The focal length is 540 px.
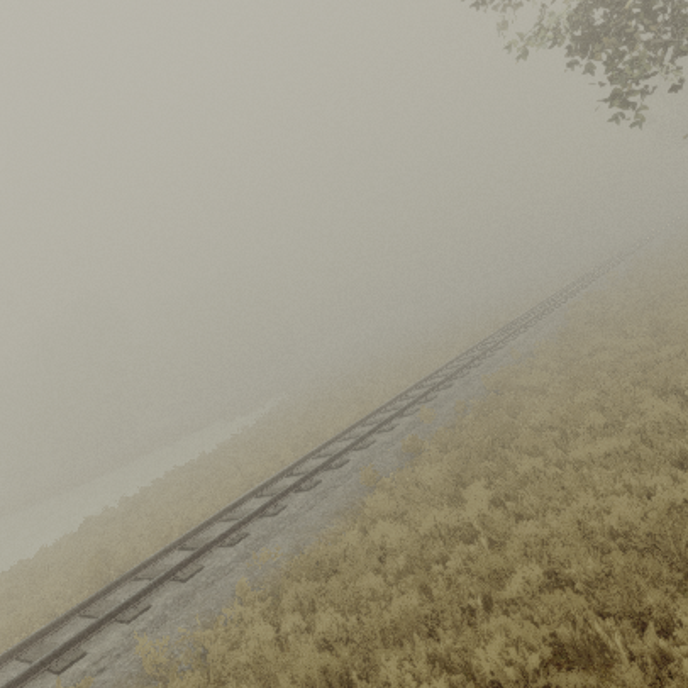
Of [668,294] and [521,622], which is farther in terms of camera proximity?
[668,294]

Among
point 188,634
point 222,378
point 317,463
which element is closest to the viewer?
point 188,634

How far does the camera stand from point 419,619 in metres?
7.20

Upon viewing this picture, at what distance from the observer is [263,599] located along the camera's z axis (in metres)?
9.54

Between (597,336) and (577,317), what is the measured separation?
5.48 m

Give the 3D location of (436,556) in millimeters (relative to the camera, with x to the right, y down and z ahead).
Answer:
(1262, 3055, 8802)

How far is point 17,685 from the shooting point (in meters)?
8.45

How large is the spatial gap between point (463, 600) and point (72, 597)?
37.0ft

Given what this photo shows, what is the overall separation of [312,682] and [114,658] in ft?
13.1

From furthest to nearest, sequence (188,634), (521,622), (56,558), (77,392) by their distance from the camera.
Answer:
(77,392) > (56,558) > (188,634) > (521,622)

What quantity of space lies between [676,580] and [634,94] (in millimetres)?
8369

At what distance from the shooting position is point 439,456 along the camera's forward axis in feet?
43.7

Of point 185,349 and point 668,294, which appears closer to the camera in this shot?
point 668,294

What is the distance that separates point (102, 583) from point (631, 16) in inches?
656

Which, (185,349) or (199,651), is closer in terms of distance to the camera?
(199,651)

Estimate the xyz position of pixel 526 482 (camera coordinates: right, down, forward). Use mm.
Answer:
(2899, 2188, 9902)
